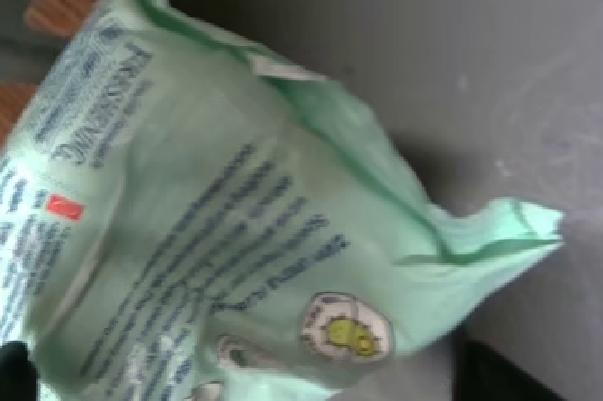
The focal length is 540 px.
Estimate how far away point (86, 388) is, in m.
0.092
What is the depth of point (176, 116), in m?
0.077
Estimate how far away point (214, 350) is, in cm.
8.4
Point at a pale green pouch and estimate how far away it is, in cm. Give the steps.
Location: (211, 249)
Endpoints: (14, 131), (342, 387)
Span in the image = √((342 − 14)² + (387 − 131)²) = 416 px
Physical span ≈ 6.5 cm
Distance = focal length × physical span / span in the image = 540 × 6.5 / 416 = 8.4 cm
